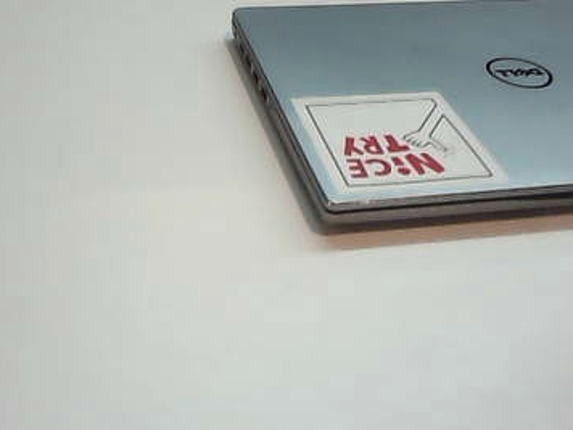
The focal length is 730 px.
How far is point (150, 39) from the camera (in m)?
0.512
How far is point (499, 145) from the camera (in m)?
0.389
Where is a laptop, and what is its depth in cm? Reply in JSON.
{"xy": [416, 111], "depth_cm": 41.2}
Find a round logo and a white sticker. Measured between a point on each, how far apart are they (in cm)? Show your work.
Round logo: pixel (512, 71), depth ≈ 46.0 cm
White sticker: pixel (374, 139), depth ≈ 38.5 cm
Gap across the image ≈ 11.1 cm
Depth gap = 46.0 - 38.5 = 7.5 cm
Straight-line distance = √(gap across the image² + depth gap²) = √(11.1² + 7.5²) = 13.4 cm
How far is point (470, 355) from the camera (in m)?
0.296
